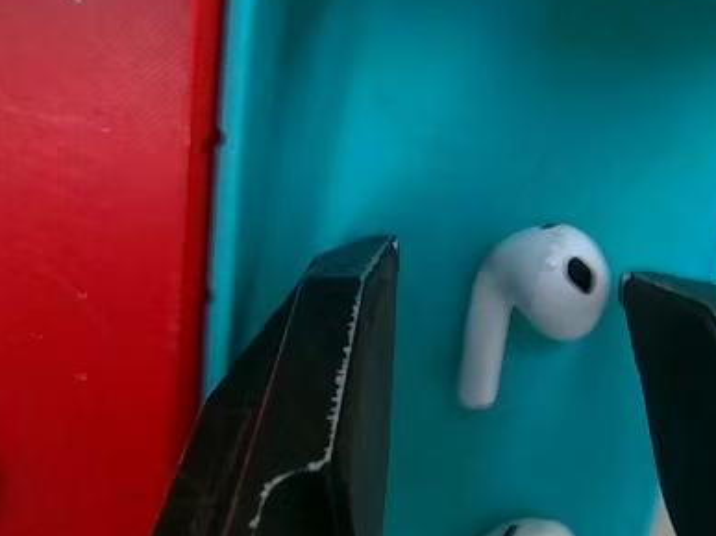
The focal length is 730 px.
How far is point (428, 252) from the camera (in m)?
0.107
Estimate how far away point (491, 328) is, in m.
0.106
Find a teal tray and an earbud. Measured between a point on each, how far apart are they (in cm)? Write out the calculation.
Teal tray: at (363, 95), depth ≈ 9.9 cm
Earbud: at (530, 296), depth ≈ 10.0 cm
Gap across the image ≈ 3.5 cm
Depth gap = 10.0 - 9.9 = 0.1 cm
Straight-line distance = sqrt(gap across the image^2 + depth gap^2) = sqrt(3.5^2 + 0.1^2) = 3.5 cm
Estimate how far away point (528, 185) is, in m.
0.106
